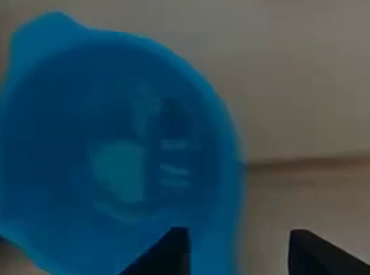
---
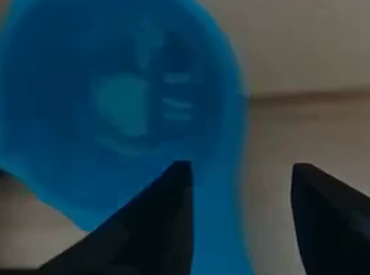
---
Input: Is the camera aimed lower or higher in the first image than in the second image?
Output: Higher
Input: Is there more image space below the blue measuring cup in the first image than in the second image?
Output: No
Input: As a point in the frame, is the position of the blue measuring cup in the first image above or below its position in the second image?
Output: Below
